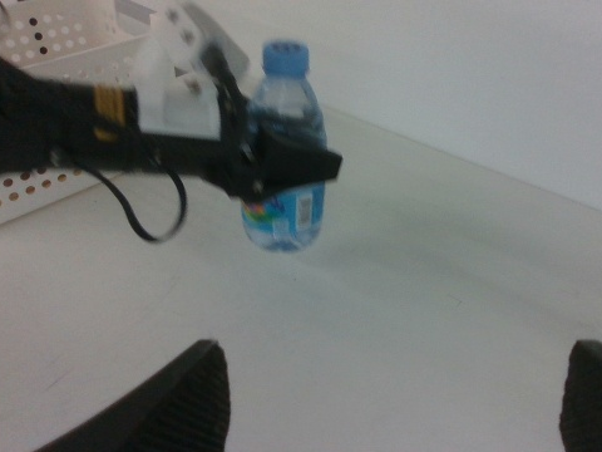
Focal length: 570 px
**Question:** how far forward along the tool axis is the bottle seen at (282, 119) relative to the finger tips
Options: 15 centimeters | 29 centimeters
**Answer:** 29 centimeters

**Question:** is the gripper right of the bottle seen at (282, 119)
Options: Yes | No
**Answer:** Yes

